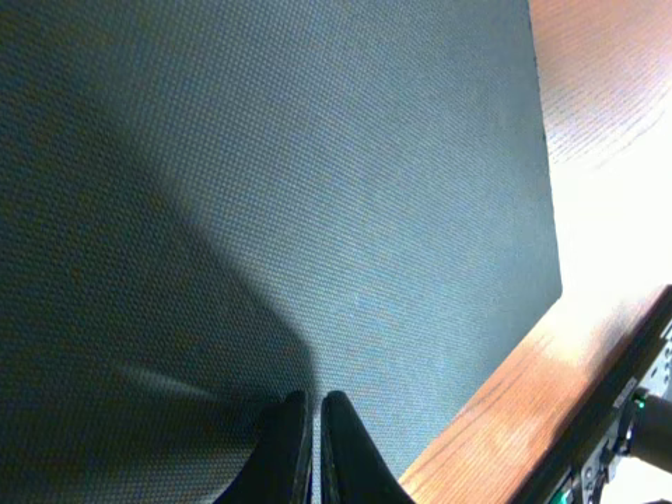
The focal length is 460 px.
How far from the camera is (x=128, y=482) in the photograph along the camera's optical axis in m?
0.07

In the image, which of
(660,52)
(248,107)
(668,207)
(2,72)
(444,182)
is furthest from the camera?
(668,207)

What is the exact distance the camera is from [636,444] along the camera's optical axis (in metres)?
0.44

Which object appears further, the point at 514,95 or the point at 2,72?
the point at 514,95

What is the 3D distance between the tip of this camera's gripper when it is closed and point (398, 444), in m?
0.03

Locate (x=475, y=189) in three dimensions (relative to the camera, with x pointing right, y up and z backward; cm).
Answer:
(3.6, 1.6, -12.1)

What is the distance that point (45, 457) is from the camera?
6.5cm

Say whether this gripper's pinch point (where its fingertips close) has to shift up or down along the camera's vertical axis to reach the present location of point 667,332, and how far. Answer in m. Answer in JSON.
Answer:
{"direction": "down", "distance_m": 0.055}

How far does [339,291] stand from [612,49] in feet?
1.24

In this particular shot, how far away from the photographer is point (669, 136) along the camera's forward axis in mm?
472

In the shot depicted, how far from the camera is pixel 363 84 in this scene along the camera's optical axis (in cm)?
9.1

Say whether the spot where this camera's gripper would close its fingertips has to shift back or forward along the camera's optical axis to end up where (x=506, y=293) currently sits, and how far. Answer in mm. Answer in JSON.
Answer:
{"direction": "forward", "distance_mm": 45}

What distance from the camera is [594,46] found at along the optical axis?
0.34m

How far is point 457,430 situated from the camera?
12.29 inches

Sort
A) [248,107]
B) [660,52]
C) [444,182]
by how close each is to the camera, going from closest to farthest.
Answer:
[248,107], [444,182], [660,52]

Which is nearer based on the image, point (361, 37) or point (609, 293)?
point (361, 37)

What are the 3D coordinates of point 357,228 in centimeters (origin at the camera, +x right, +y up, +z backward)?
(0.4, 0.5, -9.6)

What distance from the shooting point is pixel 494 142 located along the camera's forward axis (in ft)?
0.40

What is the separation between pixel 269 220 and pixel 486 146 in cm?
6.8

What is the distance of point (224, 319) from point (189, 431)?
20 millimetres

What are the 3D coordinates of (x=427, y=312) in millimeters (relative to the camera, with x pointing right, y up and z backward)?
(23, -15, -115)

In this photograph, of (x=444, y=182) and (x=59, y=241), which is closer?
(x=59, y=241)

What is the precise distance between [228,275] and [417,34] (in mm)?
65

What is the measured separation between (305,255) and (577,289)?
0.37 metres

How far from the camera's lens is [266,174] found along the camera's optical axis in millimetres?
81

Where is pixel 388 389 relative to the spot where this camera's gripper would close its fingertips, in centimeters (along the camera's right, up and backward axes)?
(1.8, 0.1, -1.5)

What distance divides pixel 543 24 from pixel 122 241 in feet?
1.03
